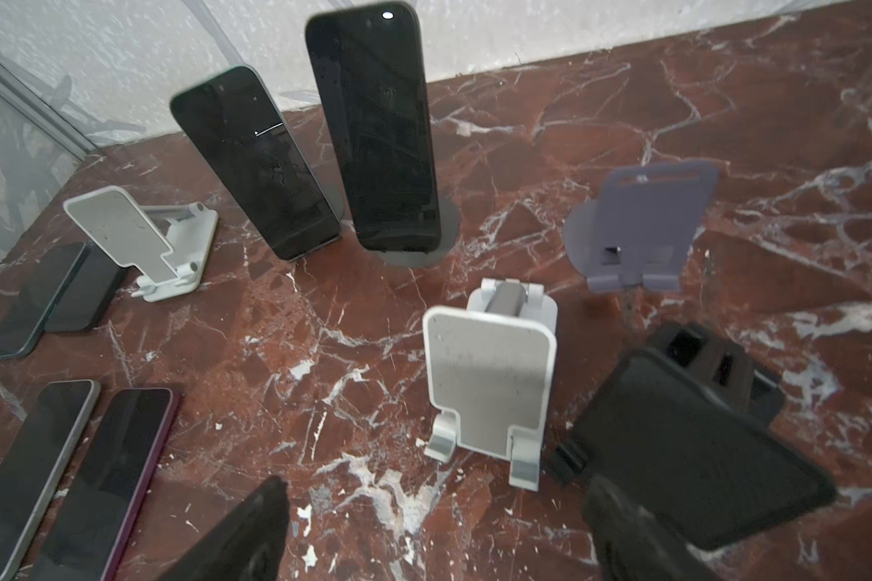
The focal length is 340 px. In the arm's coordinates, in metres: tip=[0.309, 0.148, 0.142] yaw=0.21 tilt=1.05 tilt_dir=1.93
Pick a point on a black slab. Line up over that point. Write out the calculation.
Black slab: at (690, 455)
Spot straight below the gripper: (486, 510)
Error right in the picture ≈ 0.091 m
Error up in the picture ≈ 0.014 m
Picture right, in the arm's axes = (cos(yaw), sin(yaw)) = (cos(0.21), sin(0.21)) = (0.978, 0.208)
Picture up, in the arm's axes = (-sin(yaw), cos(yaw)) = (-0.208, 0.978)
Move = error right × picture right + error up × picture up = 0.091 × (0.978, 0.208) + 0.014 × (-0.208, 0.978) = (0.086, 0.033) m
New position = tip + move = (0.309, 0.148) + (0.086, 0.033) = (0.395, 0.181) m
Distance to move = √(0.086² + 0.033²) = 0.092 m
Lined up already (within 0.02 m)? 0.092 ≥ 0.02, so no
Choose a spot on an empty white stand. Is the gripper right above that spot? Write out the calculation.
Empty white stand: at (488, 376)
Spot straight below the gripper: (486, 510)
Error right in the picture ≈ 0.014 m
Error up in the picture ≈ 0.055 m
Picture right, in the arm's axes = (cos(yaw), sin(yaw)) = (cos(0.21), sin(0.21)) = (0.978, 0.208)
Picture up, in the arm's axes = (-sin(yaw), cos(yaw)) = (-0.208, 0.978)
Move = error right × picture right + error up × picture up = 0.014 × (0.978, 0.208) + 0.055 × (-0.208, 0.978) = (0.002, 0.057) m
New position = tip + move = (0.309, 0.148) + (0.002, 0.057) = (0.311, 0.205) m
Distance to move = √(0.002² + 0.057²) = 0.057 m
Lined up (within 0.02 m)? 0.057 ≥ 0.02, so no
